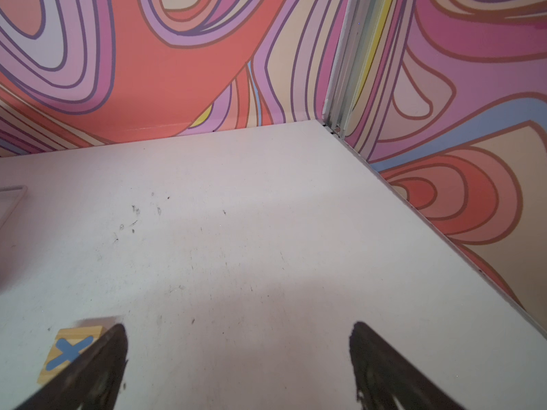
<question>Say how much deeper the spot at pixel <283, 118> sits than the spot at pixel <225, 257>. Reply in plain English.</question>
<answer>My estimate is 9.8 inches.</answer>
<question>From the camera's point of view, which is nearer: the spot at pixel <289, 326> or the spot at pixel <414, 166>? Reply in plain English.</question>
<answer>Going with the spot at pixel <289, 326>.</answer>
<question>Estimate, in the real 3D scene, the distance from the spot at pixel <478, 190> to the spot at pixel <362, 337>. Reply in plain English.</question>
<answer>Straight line: 10.7 inches.</answer>
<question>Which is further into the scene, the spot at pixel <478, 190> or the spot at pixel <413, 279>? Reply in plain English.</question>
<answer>The spot at pixel <478, 190> lies farther out.</answer>
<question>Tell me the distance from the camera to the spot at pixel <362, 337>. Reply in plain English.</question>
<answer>It's 3.6 inches away.</answer>
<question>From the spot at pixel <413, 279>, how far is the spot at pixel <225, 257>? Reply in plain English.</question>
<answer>About 6.8 inches.</answer>
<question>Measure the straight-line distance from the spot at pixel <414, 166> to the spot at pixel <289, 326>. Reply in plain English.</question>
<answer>I'd say 10.9 inches.</answer>
